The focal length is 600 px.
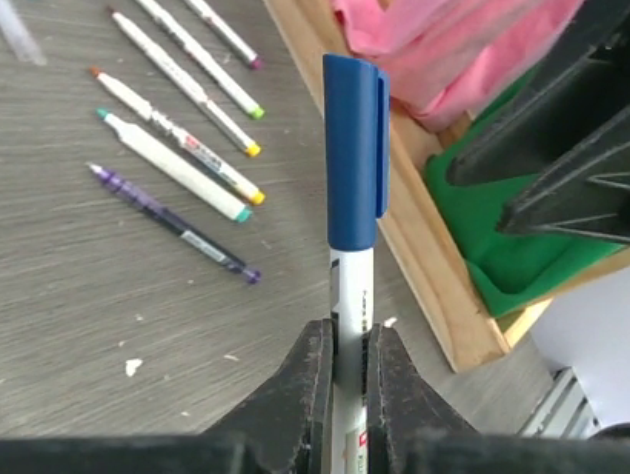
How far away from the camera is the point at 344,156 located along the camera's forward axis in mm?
128

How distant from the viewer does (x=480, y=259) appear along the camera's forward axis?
515 mm

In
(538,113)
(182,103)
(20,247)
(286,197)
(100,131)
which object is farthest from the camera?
(286,197)

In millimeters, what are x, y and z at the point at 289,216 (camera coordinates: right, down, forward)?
(-18, -15, 456)

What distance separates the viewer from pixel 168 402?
12.29 inches

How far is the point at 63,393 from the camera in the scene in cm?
27.6

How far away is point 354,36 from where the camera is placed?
1.743 feet

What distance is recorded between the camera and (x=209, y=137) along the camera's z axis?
42.9 cm

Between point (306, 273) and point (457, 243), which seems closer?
point (306, 273)

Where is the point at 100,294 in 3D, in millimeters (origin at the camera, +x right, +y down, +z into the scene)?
(-109, 30, 312)

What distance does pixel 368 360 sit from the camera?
11.5 centimetres

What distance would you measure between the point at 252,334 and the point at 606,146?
241 millimetres

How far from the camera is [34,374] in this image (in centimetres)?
27.0

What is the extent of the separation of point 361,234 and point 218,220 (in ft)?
0.90

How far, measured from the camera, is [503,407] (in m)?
0.57

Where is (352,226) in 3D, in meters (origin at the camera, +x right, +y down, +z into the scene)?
(0.008, -0.002, 0.132)

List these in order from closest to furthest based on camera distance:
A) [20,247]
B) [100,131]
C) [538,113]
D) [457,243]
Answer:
1. [538,113]
2. [20,247]
3. [100,131]
4. [457,243]

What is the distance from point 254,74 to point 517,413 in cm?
40.9

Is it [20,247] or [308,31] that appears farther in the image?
[308,31]

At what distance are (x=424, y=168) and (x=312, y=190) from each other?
207 millimetres

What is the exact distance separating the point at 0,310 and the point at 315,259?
9.11 inches

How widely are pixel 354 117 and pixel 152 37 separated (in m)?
0.35

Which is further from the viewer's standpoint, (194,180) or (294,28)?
(294,28)
